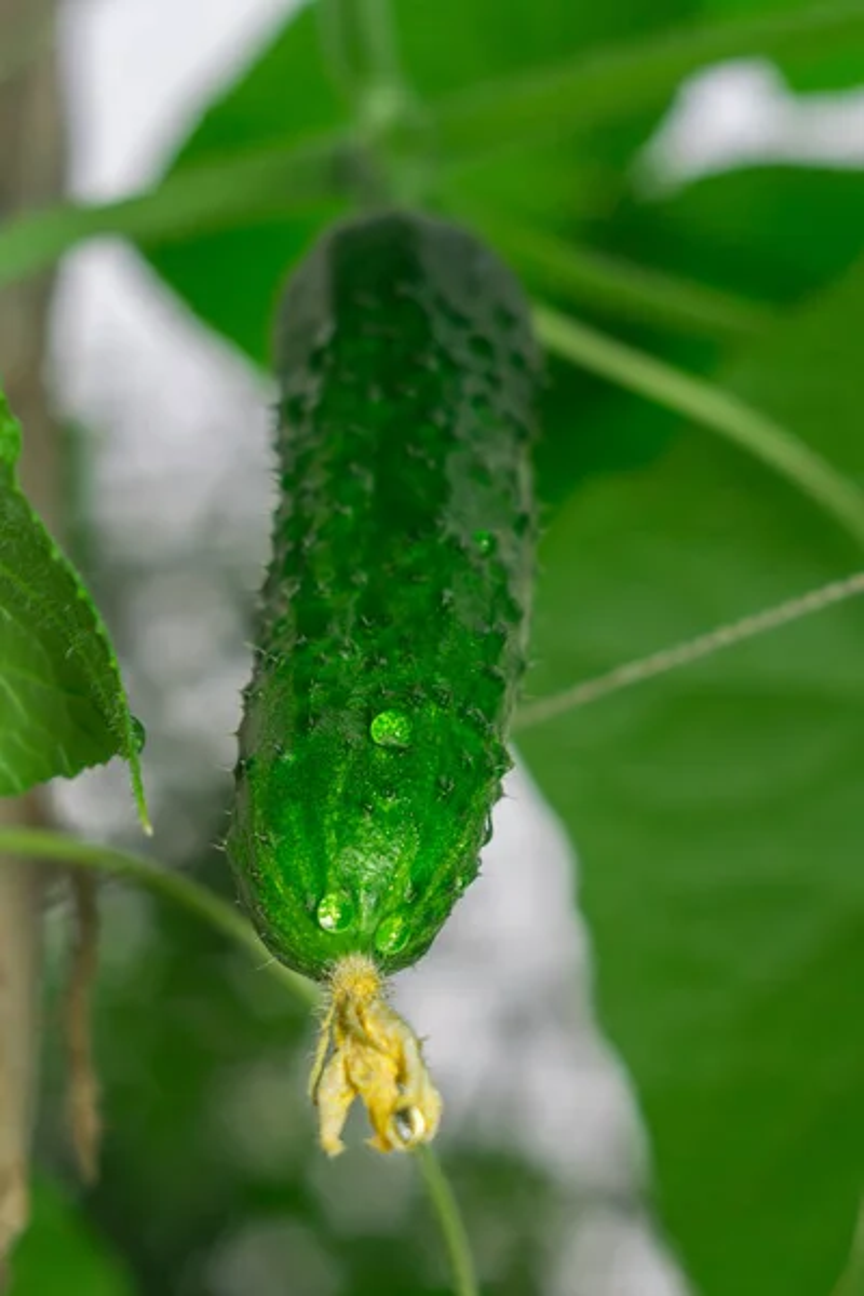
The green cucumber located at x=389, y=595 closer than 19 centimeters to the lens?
No

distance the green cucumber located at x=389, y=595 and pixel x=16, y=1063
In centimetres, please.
About 11.8 centimeters

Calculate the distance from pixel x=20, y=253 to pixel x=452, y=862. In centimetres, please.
About 18.9 centimeters

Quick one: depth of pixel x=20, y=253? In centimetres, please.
About 42.7 centimeters

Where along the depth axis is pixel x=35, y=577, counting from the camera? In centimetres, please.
About 28.0 centimeters

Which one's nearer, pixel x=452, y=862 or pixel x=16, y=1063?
Pixel x=452, y=862

